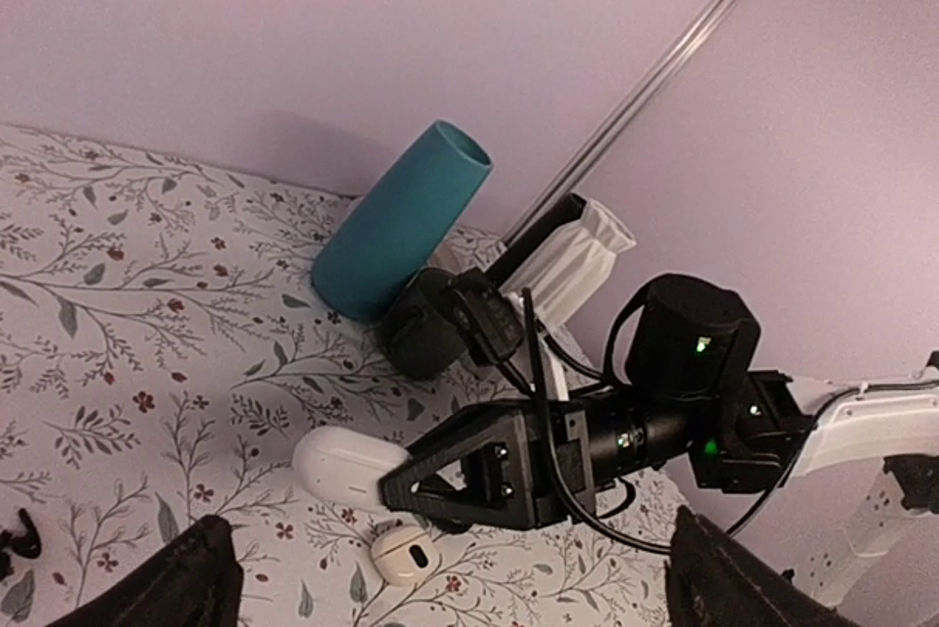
Question: Given the gripper's current pointing direction, how far ahead of the fingertips is the black earbud @ column 25, row 545?
A. 0.055m B. 0.104m
Answer: A

Question: How far must the arm move sideways so the gripper is aligned with the black earbud @ column 25, row 545?
A. right by 0.234m B. left by 0.234m
Answer: B

Question: Which direction, up or down in its own view, must the hand go to point right at the black earbud @ column 25, row 545?
A. up B. down
Answer: B

